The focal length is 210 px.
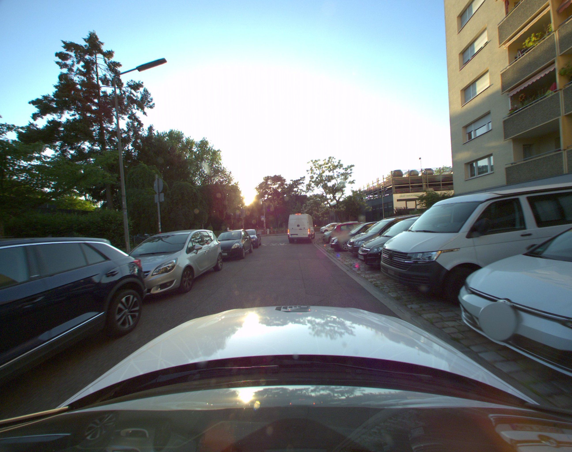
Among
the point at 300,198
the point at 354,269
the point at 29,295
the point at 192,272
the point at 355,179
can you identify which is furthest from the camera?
the point at 300,198

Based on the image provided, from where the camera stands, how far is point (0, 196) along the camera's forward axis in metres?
8.67

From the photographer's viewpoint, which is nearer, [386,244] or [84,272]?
[84,272]

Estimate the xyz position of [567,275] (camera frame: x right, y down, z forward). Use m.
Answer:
(2.84, 0.51, 2.19)

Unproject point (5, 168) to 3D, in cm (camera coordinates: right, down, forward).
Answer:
(-1030, -200, 776)

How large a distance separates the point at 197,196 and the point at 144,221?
4.17m

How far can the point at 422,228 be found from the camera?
478 centimetres

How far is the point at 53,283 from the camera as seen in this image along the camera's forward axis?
2.37 meters

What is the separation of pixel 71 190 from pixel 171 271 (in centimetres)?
1020

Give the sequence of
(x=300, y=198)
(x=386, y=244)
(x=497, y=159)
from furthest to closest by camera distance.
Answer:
(x=300, y=198) → (x=497, y=159) → (x=386, y=244)

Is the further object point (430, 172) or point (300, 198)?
point (300, 198)

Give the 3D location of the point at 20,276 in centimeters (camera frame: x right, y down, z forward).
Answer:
(-269, 51, 214)

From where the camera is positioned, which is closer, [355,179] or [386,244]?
[386,244]

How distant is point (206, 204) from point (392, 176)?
32.0 metres

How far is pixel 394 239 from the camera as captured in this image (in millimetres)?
5010

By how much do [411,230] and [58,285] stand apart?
599 centimetres

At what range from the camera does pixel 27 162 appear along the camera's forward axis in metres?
7.59

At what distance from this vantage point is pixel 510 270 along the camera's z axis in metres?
2.65

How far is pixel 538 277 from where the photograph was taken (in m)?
2.31

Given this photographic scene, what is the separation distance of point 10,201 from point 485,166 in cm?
2618

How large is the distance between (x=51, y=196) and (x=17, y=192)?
4.62 feet

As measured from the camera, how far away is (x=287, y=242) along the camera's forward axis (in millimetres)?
20799

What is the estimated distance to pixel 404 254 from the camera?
4238mm
